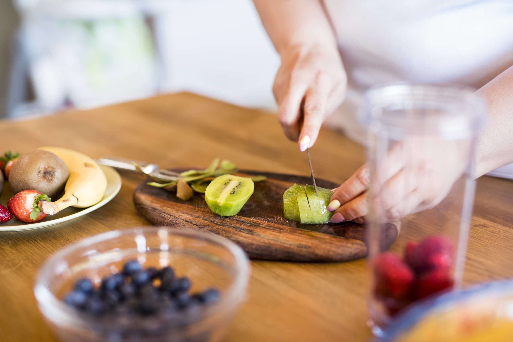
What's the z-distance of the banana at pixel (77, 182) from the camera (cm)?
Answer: 70.2cm.
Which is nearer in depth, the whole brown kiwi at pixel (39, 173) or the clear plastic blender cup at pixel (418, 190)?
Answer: The clear plastic blender cup.
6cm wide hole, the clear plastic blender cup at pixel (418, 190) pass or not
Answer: No.
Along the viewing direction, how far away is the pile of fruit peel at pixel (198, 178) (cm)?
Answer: 75.5cm.
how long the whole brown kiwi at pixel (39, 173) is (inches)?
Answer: 2.3in.
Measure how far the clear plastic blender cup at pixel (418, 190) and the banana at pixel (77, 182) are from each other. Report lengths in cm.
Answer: 34.5cm.
